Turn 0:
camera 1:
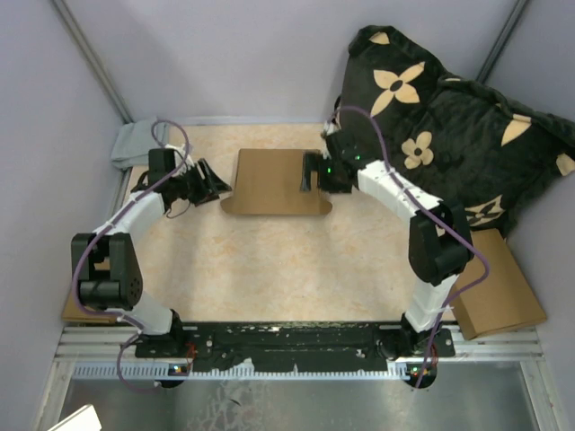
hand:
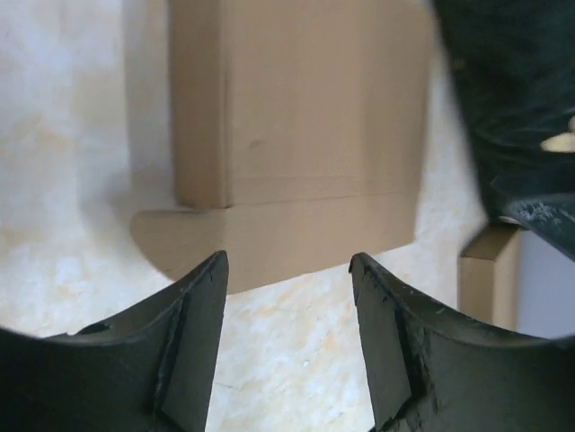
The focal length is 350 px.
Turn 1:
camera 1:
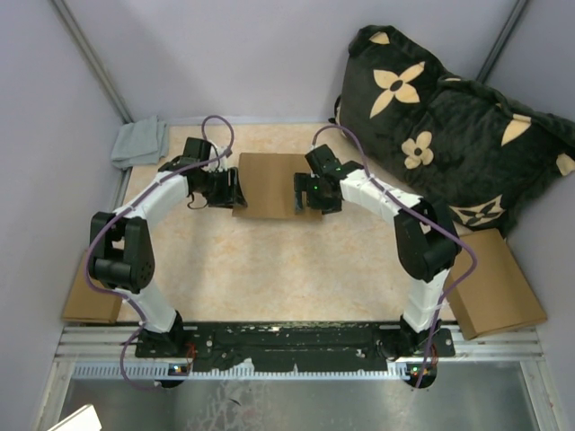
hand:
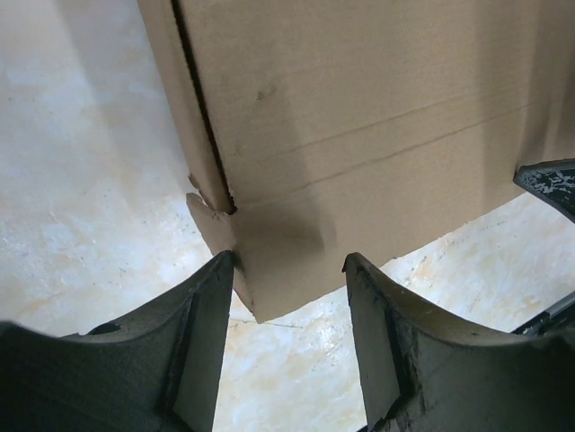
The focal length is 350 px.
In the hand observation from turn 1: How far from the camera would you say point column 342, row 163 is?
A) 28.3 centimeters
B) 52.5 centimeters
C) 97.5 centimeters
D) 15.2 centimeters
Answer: D
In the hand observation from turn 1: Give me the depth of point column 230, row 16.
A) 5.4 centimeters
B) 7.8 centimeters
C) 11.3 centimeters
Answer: C
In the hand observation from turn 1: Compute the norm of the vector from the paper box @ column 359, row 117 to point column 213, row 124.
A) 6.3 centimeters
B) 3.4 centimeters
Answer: A
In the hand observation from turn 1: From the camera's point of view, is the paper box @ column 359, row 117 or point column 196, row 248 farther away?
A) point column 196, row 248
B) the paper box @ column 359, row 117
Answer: A
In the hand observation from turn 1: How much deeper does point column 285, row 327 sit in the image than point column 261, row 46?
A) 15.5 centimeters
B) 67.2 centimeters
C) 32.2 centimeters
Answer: A
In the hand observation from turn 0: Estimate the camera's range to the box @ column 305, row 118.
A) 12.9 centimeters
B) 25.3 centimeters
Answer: B
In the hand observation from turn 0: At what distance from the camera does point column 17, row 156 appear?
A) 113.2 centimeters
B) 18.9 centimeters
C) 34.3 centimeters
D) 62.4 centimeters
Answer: B
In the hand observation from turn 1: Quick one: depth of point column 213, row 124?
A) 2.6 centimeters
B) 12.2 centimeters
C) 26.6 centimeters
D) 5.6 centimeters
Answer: B
